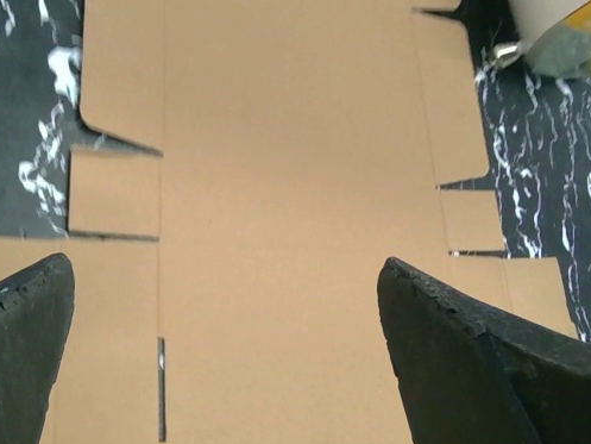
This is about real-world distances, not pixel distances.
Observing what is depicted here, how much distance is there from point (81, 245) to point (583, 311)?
1.577 ft

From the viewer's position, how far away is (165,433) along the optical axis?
0.986ft

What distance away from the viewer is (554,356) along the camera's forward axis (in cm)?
8.2

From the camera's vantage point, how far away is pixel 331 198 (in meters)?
0.407

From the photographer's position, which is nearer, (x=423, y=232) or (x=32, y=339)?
(x=32, y=339)

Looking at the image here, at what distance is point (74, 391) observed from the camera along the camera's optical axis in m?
0.278

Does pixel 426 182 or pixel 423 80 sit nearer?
pixel 426 182

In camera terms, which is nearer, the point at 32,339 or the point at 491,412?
the point at 491,412

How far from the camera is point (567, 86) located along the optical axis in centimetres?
62.7

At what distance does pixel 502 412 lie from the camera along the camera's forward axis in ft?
0.285

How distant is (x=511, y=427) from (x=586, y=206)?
22.71 inches

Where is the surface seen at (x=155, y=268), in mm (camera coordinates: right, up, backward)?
(-89, -29, -319)

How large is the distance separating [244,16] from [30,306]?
0.346 m

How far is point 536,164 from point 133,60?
42.2cm

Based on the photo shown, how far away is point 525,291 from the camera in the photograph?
501 millimetres

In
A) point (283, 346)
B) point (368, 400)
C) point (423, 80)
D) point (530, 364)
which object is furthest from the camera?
point (423, 80)

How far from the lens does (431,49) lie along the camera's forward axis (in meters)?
0.514

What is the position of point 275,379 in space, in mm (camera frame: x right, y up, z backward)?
(-15, -104, -346)

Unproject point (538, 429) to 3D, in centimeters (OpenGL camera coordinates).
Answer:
(3.4, -2.9, -7.8)

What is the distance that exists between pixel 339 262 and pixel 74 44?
244 millimetres

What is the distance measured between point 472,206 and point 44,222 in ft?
1.211

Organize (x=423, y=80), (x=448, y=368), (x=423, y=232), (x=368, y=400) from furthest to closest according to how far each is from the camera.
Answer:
(x=423, y=80)
(x=423, y=232)
(x=368, y=400)
(x=448, y=368)

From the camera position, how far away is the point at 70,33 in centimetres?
32.3
